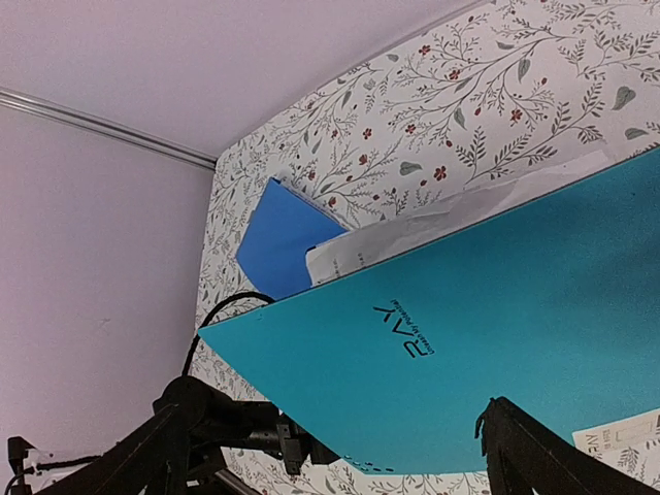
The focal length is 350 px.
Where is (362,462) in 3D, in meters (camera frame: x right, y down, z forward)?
(0.028, 0.200, 0.282)

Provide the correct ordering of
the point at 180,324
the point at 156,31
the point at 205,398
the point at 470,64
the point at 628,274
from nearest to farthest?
the point at 628,274 → the point at 205,398 → the point at 470,64 → the point at 156,31 → the point at 180,324

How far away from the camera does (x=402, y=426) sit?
221 millimetres

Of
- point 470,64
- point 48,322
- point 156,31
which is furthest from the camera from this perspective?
point 48,322

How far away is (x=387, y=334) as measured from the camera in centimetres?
17.2

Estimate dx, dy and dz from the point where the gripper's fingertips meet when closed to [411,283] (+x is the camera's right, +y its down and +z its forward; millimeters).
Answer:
(33, -36, 56)

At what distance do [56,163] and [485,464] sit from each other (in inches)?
35.99

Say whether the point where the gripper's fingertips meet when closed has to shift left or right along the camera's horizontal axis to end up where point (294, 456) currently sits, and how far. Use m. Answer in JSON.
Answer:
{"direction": "left", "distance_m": 0.037}

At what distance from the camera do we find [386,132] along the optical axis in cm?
44.6

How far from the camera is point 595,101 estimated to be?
0.824 ft

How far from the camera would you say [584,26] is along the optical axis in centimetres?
25.9

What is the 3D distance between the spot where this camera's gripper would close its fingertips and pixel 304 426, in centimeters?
20.4

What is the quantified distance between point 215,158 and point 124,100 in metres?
0.307

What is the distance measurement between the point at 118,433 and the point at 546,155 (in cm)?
91.7

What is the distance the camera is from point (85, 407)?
578mm

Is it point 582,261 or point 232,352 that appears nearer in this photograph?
point 582,261

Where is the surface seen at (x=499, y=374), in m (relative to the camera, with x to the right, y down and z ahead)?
(0.087, 0.067, 0.161)

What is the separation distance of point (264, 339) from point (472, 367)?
0.123m

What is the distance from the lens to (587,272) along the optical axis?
0.378ft

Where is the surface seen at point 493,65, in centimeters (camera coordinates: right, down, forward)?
(18.7, -20.8, 34.1)

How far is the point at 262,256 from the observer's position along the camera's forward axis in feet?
1.851

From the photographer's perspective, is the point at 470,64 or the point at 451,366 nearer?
the point at 451,366

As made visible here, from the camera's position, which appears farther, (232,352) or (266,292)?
(266,292)

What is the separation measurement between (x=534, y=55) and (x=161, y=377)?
915 millimetres

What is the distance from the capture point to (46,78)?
20.06 inches

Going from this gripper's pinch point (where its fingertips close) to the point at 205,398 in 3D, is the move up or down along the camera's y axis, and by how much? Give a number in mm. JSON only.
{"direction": "down", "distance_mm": 86}

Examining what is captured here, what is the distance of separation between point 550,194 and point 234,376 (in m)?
0.607
